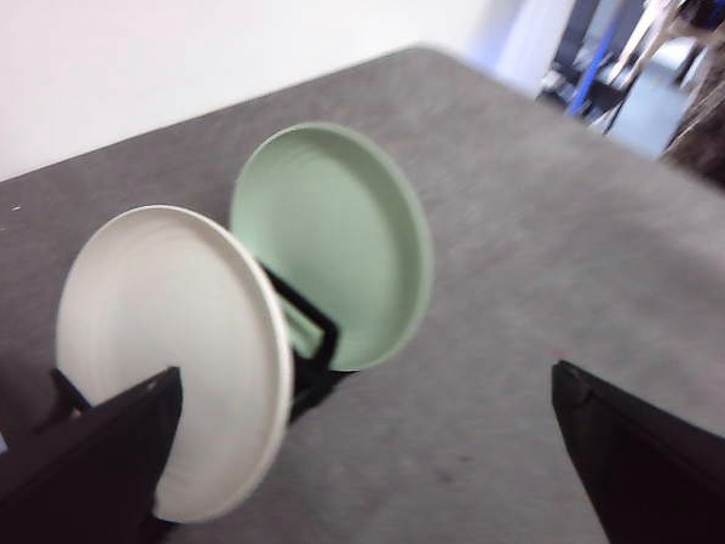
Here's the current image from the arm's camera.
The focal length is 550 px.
What distance is pixel <484, 328> from the camera at, in mm?
Answer: About 545 mm.
What distance is the yellow plate at <172, 356> from the camera at, in mm?
Answer: About 392 mm.
What distance is pixel <305, 258> from the camera at, in mm?
Answer: About 482 mm.
